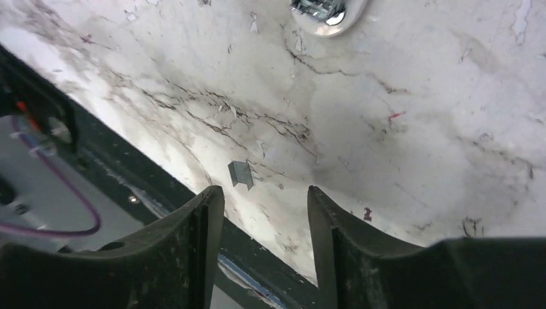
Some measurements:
**Question:** Check whether the end effector's approach axis comes within 1.4 centimeters of the staples at [240, 174].
(A) Yes
(B) No
**Answer:** (B) No

**Question:** What forward distance along the approach axis separates the fingertips from the staples at [240, 174]?
(A) 2 centimeters
(B) 5 centimeters
(C) 3 centimeters
**Answer:** (C) 3 centimeters

